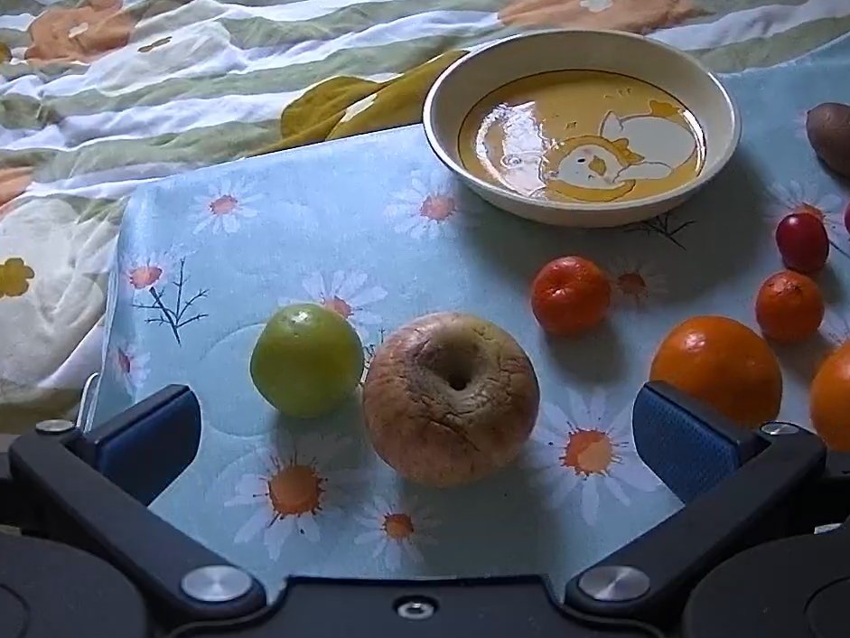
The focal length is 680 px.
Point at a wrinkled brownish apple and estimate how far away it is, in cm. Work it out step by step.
Position in the image: (449, 395)
Opposite edges: (366, 426), (533, 370)
Span in pixels = sqrt((533 - 366)**2 + (426 - 370)**2) = 176 px
True span ~ 6.9 cm
Distance from the camera = focal length * true span / span in pixels = 680 * 6.9 / 176 = 26.7 cm
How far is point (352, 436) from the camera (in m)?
0.30
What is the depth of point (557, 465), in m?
0.28
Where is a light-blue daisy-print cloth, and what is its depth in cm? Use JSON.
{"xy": [363, 228], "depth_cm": 40.2}
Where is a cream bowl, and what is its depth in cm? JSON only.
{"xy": [489, 69], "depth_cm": 46.6}
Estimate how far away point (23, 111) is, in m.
0.96
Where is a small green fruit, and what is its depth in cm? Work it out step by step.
Position in the image: (308, 359)
Opposite edges: (266, 399), (345, 320)
Span in pixels = sqrt((345 - 266)**2 + (399 - 320)**2) = 112 px
True span ~ 5.1 cm
Distance from the camera = focal length * true span / span in pixels = 680 * 5.1 / 112 = 31.0 cm
